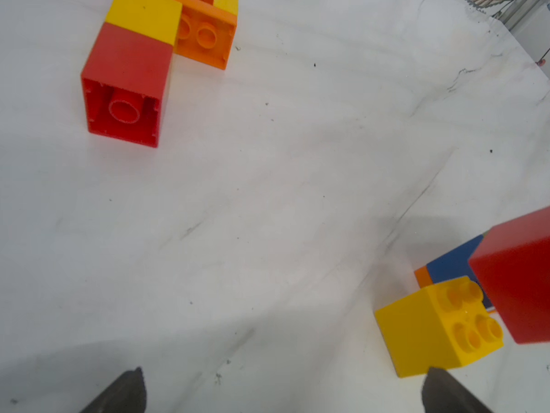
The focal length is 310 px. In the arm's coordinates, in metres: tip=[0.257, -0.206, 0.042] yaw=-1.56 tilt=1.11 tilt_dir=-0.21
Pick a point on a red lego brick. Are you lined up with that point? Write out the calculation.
Red lego brick: pixel (535, 256)
Going straight down, the gripper lands at: (250, 399)
Offset right in the image ≈ 0.051 m
Offset up in the image ≈ 0.027 m
Image right, in the arm's axes = (cos(yaw), sin(yaw)) = (cos(-1.56), sin(-1.56)) = (0.011, -1.000)
Image up, in the arm's axes = (-sin(yaw), cos(yaw)) = (1.000, 0.011)
Move = offset right · image right + offset up · image up = 0.051 · (0.011, -1.000) + 0.027 · (1.000, 0.011) = (0.028, -0.051) m
Goal = tip + move = (0.257, -0.206) + (0.028, -0.051) = (0.285, -0.257) m
Distance to move = √(0.028² + (-0.051)²) = 0.058 m
Lined up (within 0.02 m)? 0.058 ≥ 0.02, so no
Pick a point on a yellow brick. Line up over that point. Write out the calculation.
Yellow brick: pixel (141, 12)
Going straight down, the gripper lands at: (250, 399)
Offset right in the image ≈ -0.079 m
Offset up in the image ≈ 0.159 m
Image right, in the arm's axes = (cos(yaw), sin(yaw)) = (cos(-1.56), sin(-1.56)) = (0.011, -1.000)
Image up, in the arm's axes = (-sin(yaw), cos(yaw)) = (1.000, 0.011)
Move = offset right · image right + offset up · image up = -0.079 · (0.011, -1.000) + 0.159 · (1.000, 0.011) = (0.158, 0.081) m
Goal = tip + move = (0.257, -0.206) + (0.158, 0.081) = (0.415, -0.125) m
Distance to move = √(0.158² + 0.081²) = 0.178 m
Lined up before the move (within 0.02 m)? 0.178 ≥ 0.02, so no
